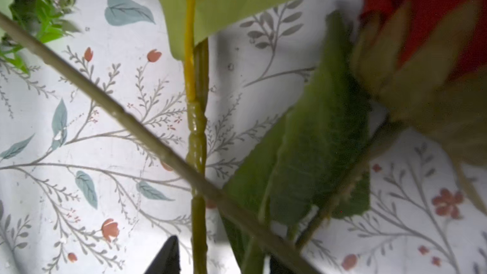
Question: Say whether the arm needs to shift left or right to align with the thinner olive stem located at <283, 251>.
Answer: right

